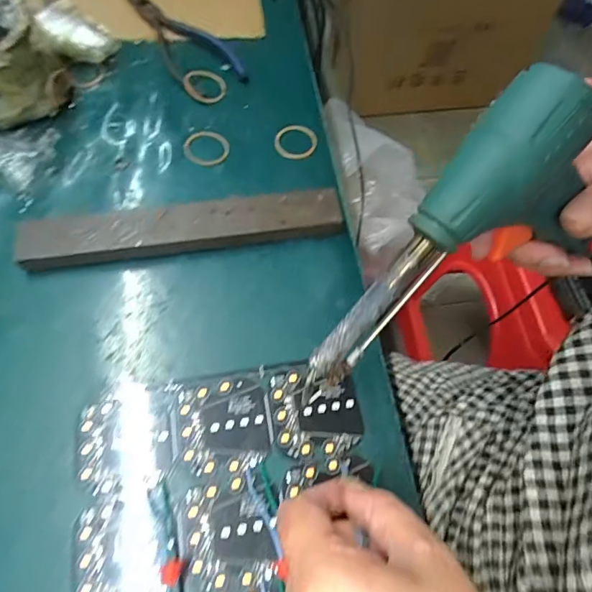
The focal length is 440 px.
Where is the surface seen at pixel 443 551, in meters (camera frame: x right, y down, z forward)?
(0.059, 0.102, 0.175)

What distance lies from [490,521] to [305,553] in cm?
15.6

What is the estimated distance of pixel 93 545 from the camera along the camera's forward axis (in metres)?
0.224

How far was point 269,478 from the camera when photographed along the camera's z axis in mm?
242

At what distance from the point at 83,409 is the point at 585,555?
9.99 inches

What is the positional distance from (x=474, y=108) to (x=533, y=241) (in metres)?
1.382

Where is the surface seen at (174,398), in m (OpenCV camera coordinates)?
(-0.071, 0.060, 0.258)

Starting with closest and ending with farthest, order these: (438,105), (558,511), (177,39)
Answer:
(558,511)
(177,39)
(438,105)

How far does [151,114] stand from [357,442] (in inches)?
11.21

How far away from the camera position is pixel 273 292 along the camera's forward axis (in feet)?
0.948

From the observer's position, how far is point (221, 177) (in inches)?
12.79

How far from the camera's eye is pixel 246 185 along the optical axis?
1.065 feet

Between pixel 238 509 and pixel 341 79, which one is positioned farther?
pixel 341 79

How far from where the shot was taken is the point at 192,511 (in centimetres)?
23.3

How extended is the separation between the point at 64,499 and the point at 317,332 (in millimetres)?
167

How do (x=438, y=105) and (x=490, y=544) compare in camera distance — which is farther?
(x=438, y=105)

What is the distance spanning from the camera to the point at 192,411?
25.6cm

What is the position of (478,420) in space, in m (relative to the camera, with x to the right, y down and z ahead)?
(0.142, 0.097, 0.341)

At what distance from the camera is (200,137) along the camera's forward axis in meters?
0.340

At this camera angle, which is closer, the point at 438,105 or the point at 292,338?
the point at 292,338

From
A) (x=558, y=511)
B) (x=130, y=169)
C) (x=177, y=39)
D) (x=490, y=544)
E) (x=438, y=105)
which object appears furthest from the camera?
(x=438, y=105)

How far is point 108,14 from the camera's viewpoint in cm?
39.7

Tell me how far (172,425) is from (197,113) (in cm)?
23.9
